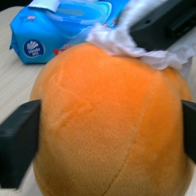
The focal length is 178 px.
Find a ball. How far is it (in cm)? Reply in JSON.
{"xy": [108, 122], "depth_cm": 7.3}
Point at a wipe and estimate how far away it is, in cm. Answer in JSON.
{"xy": [124, 43], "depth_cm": 9.6}
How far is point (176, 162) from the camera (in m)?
0.078
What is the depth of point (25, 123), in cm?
7.0
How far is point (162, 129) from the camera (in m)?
0.076
